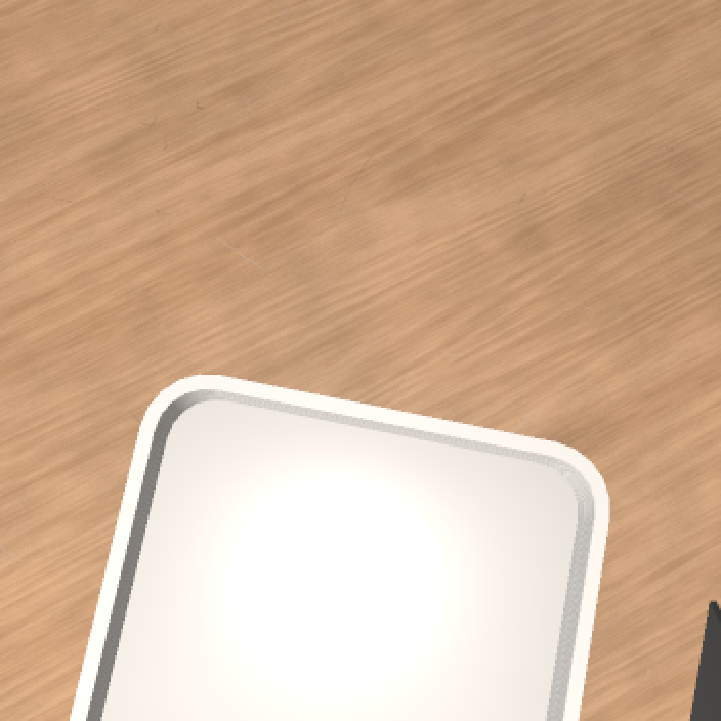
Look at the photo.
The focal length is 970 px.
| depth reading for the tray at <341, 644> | 0.354 meters |
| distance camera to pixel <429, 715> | 0.349 meters |
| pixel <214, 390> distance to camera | 0.347 meters |
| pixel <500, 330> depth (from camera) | 0.382 meters |
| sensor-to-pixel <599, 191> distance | 0.394 meters |
